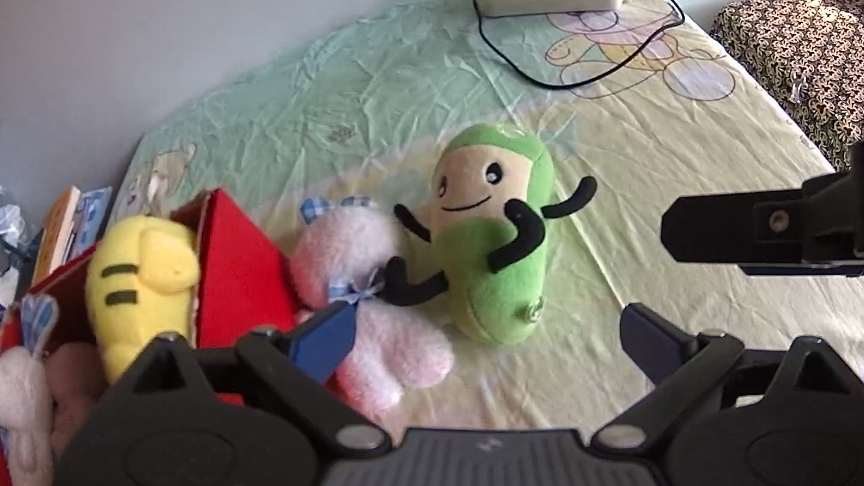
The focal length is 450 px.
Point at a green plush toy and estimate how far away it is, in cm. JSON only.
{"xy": [494, 180], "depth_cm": 23.5}
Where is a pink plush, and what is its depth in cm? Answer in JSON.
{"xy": [400, 350], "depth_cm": 22.2}
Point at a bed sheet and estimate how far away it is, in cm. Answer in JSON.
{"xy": [357, 112], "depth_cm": 41.3}
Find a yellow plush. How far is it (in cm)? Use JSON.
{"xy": [144, 266], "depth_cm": 13.6}
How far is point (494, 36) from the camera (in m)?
0.442
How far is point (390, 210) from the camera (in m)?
0.325
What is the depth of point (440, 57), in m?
0.436
